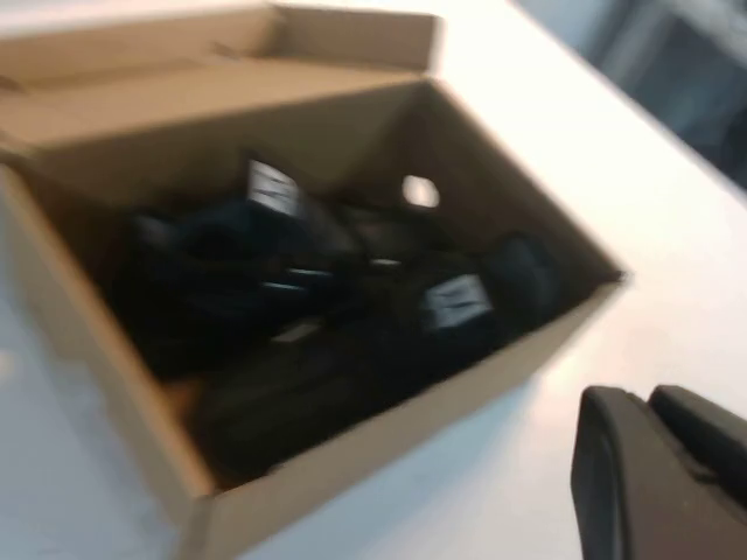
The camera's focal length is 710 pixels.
What's the actual width across the printed label at pixel (458, 300)?
A. 0.8 in B. 2.3 in C. 0.4 in D. 1.3 in
D
Determine the distance from the printed label at pixel (458, 300) to the box at pixel (120, 116).
A. 5.4 in B. 8.9 in C. 14.7 in
B
